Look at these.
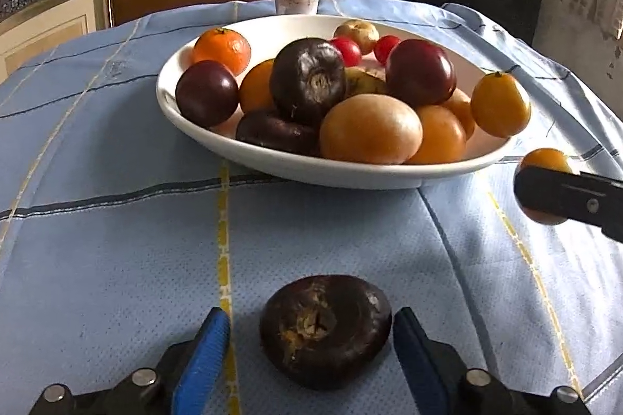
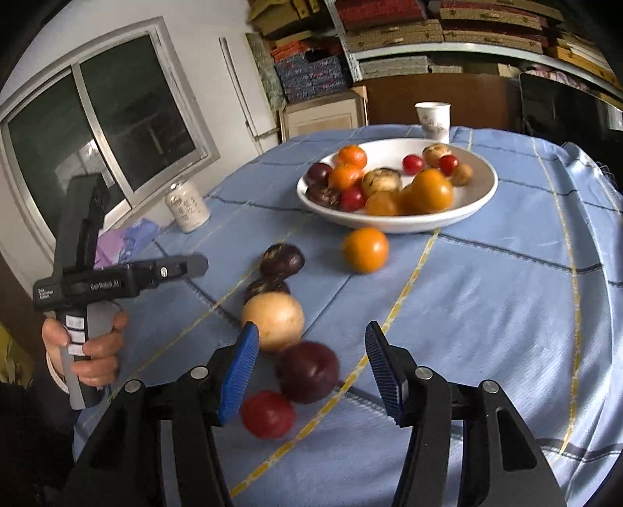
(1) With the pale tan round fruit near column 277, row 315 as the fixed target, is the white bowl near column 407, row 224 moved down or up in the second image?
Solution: down
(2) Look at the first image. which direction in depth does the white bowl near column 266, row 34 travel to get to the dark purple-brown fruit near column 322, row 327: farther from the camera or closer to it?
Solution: closer
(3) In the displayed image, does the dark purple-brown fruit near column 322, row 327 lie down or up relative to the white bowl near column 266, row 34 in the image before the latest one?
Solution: down
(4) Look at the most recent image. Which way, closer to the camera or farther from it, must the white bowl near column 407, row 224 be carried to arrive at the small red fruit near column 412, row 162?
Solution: farther
